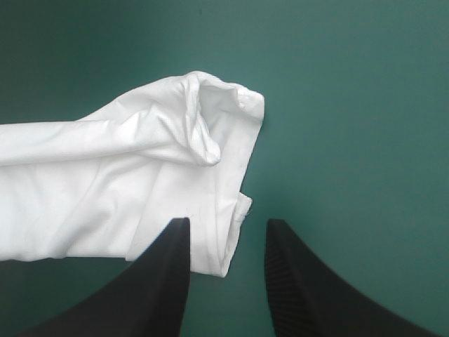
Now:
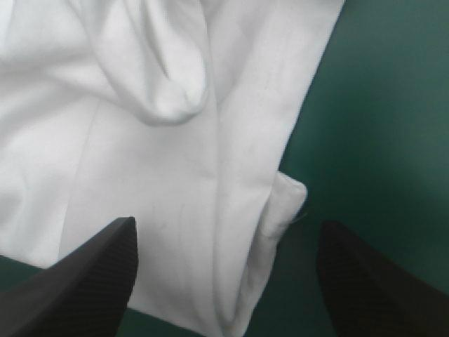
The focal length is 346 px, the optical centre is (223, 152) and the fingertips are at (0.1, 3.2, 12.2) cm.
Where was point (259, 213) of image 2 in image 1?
[232, 210]
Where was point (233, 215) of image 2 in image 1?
[221, 211]
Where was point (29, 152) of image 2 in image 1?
[121, 188]
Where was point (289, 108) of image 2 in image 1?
[242, 166]
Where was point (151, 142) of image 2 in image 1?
[187, 179]
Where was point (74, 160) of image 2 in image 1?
[144, 191]
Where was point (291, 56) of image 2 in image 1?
[242, 145]
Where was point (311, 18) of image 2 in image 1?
[249, 132]
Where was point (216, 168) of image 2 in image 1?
[214, 189]
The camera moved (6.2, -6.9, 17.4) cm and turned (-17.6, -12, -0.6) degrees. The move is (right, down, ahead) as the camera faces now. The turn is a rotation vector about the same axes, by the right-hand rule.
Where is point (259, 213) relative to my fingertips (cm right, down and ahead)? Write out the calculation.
In image 1: (232, 210)
Lens distortion: small
Without the rotation = (232, 210) rotated by (17.6, 12, 0.6) degrees = (306, 103)
Shift in y = 103 - 213 = -110 px
Pixels from centre = 103 - 152 = -49 px
Depth = (focal length · move down - pixels from centre · move ahead) / shift = (346 · (-6.9) - (-49) · 17.4) / (-110) = (-2387.4 - (-852.6)) / (-110) = -1534.8 / (-110) = 14.0 cm
Right of the camera = (x - centre x) · depth / focal length = (259 - 223) · 14.0 / 346 = 1.5 cm
Down from the camera = (y - centre y) · depth / focal length = (213 - 152) · 14.0 / 346 = 2.5 cm
From the fingertips = (right, down, depth) - fingertips = (1.5, 2.5, 14.0) - (0.1, 3.2, 12.2) = (1.4, -0.7, 1.8) cm
Between the fingers? no
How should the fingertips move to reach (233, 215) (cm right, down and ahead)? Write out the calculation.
In image 1: (221, 211)
Lens distortion: small
Without the rotation = (221, 211) rotated by (17.6, 12, 0.6) degrees = (295, 104)
Shift in y = 104 - 215 = -111 px
Pixels from centre = 104 - 152 = -48 px
Depth = (focal length · move down - pixels from centre · move ahead) / shift = (346 · (-6.9) - (-48) · 17.4) / (-111) = (-2387.4 - (-835.2)) / (-111) = -1552.2 / (-111) = 14.0 cm
Right of the camera = (x - centre x) · depth / focal length = (233 - 223) · 14.0 / 346 = 0.4 cm
Down from the camera = (y - centre y) · depth / focal length = (215 - 152) · 14.0 / 346 = 2.5 cm
From the fingertips = (right, down, depth) - fingertips = (0.4, 2.5, 14.0) - (0.1, 3.2, 12.2) = (0.3, -0.7, 1.8) cm
Between the fingers? no
